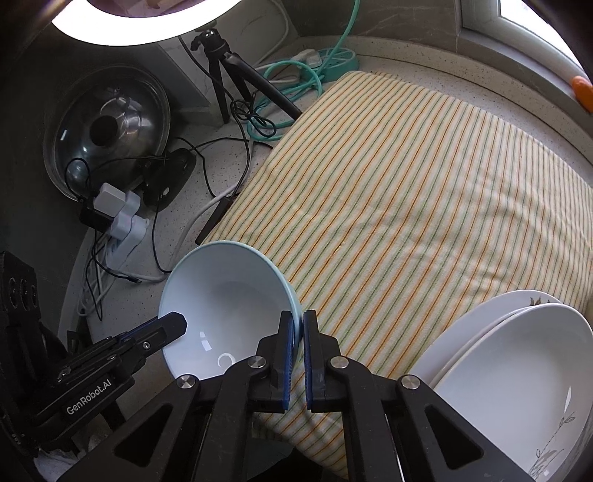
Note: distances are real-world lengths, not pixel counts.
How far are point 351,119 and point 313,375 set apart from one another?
0.828ft

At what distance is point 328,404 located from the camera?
6.4 centimetres

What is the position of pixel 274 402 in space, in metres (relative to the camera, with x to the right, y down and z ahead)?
(-0.007, 0.046, 0.063)

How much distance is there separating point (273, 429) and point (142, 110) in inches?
23.00

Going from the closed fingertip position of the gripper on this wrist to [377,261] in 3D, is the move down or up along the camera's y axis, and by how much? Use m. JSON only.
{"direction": "up", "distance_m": 0.034}

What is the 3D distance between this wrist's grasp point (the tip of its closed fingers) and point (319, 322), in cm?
4.8

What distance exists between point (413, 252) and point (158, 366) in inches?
13.19

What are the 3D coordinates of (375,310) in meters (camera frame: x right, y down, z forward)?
(0.058, 0.039, 0.161)

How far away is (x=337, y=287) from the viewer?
0.176 m

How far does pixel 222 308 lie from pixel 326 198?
130 mm

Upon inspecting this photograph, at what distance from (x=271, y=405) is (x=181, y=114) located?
0.555 m

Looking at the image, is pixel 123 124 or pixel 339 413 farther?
pixel 123 124

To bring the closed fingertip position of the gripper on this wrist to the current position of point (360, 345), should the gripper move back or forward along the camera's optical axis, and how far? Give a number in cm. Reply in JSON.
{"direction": "forward", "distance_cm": 2.7}

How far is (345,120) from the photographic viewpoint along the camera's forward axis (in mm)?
222

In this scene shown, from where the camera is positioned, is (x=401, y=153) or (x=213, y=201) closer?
(x=401, y=153)

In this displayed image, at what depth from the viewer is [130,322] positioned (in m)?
0.295

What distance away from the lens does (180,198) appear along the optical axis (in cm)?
33.1

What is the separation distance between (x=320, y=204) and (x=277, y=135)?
169 mm

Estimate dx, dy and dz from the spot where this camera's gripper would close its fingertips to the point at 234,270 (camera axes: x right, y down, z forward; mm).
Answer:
(-44, -28, 20)

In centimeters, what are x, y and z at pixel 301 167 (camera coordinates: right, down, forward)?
(0.4, -9.3, 22.1)

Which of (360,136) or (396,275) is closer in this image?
(396,275)

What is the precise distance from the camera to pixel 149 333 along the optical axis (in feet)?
0.396

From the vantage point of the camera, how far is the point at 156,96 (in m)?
0.329

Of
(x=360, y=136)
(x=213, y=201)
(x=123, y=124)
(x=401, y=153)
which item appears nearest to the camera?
(x=401, y=153)

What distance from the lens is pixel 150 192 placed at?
351 mm

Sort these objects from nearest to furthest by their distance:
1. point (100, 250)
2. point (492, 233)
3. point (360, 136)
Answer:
point (492, 233), point (360, 136), point (100, 250)

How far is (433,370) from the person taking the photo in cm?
10.8
